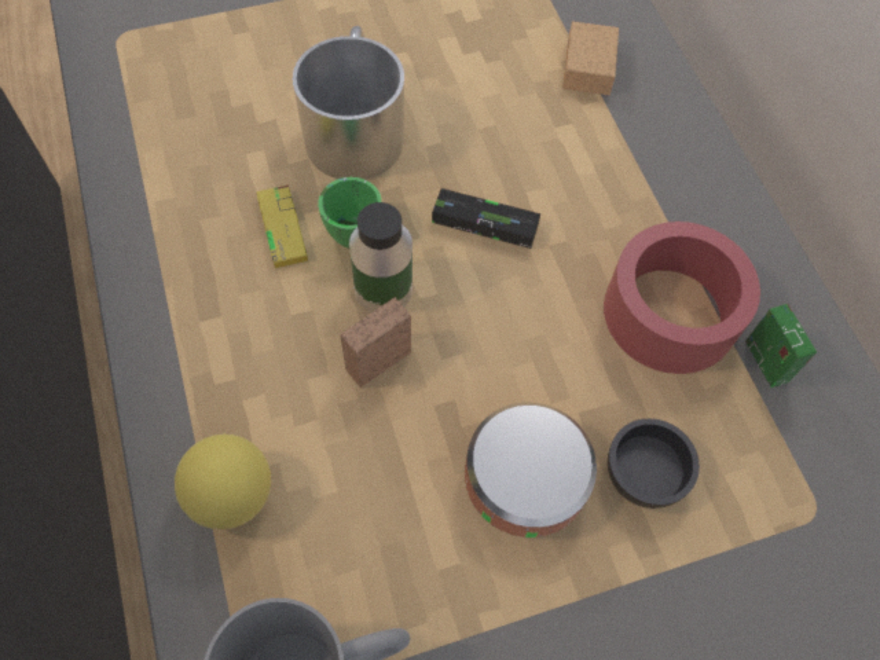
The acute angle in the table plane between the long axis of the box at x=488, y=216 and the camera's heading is 77°.
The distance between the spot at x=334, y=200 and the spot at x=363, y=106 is 11.3 cm.
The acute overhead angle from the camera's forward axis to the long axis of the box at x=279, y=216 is 20°.
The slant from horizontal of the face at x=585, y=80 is 89°.
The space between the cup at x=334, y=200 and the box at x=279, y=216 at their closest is 2.0 cm.
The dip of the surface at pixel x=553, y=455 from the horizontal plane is 0°.
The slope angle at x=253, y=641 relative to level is 81°.
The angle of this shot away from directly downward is 28°.
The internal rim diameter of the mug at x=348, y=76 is 7.9 cm.
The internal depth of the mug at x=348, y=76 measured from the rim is 6.8 cm.
